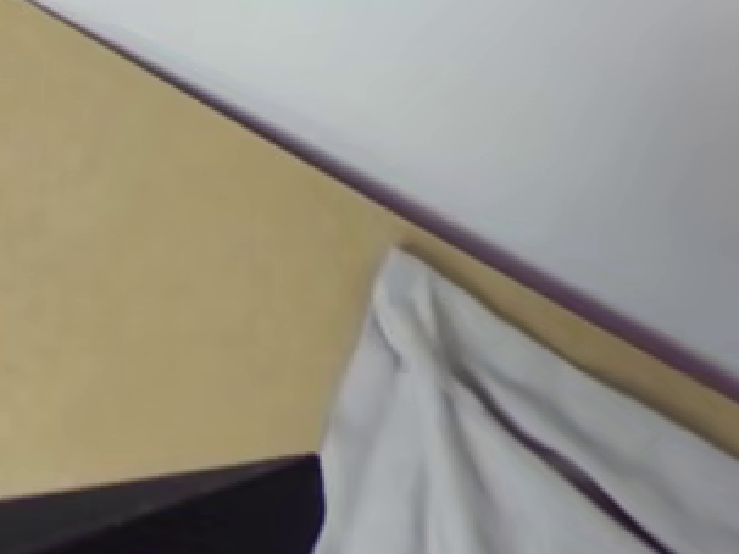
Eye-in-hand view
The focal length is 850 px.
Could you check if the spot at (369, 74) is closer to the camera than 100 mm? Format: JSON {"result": false}
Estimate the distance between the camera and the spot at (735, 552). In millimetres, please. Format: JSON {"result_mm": 369}
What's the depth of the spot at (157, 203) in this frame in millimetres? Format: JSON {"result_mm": 345}
